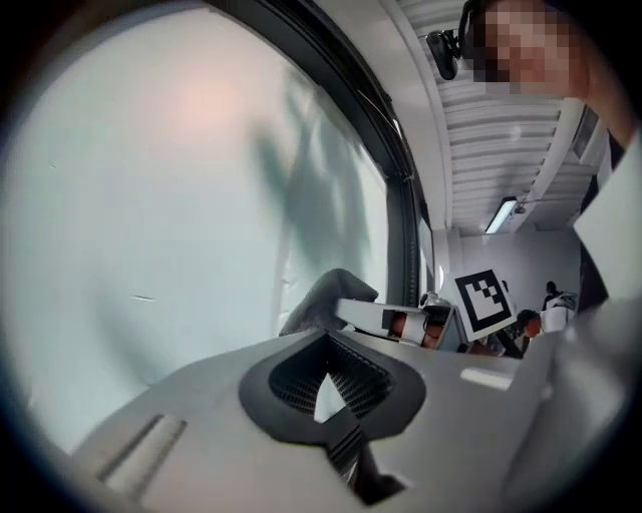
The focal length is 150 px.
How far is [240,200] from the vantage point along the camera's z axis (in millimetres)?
142

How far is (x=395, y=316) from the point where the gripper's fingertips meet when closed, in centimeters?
7.7

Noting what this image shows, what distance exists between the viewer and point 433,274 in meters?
2.217

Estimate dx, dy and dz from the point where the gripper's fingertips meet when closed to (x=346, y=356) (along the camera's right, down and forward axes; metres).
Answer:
(0.006, 0.008, -0.029)

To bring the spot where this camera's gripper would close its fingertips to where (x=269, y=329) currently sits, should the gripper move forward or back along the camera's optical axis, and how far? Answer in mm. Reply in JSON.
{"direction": "forward", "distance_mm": 50}

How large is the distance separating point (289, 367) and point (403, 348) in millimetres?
64

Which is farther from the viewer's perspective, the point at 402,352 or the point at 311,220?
the point at 311,220

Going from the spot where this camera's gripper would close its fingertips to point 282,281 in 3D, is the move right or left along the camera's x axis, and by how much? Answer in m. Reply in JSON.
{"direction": "left", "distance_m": 0.057}

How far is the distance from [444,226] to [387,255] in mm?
3016

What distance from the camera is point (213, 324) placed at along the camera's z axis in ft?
0.380

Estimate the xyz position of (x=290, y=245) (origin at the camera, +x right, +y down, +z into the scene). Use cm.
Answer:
(-4.1, -1.1, 19.1)

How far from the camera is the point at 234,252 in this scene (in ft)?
0.451

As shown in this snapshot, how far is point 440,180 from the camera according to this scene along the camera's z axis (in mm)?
1485

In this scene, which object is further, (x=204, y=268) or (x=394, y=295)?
(x=394, y=295)

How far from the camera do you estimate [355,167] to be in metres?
0.355

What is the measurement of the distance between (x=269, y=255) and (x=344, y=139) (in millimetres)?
349

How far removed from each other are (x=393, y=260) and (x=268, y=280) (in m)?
0.427

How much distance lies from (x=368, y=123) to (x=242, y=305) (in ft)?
1.717

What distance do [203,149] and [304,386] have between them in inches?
8.56

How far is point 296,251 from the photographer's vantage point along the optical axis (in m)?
0.198

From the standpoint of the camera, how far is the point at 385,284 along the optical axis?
46.1cm

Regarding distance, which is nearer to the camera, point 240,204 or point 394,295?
point 240,204

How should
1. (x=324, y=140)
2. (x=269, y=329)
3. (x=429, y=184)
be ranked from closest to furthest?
1. (x=269, y=329)
2. (x=324, y=140)
3. (x=429, y=184)

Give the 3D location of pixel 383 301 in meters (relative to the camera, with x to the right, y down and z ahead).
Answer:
(0.188, 0.143, 0.437)

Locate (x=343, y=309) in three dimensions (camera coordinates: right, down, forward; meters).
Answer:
(0.025, 0.065, 0.173)

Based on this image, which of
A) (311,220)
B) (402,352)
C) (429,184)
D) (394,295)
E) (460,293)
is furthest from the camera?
(429,184)

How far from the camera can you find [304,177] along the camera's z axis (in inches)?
8.46
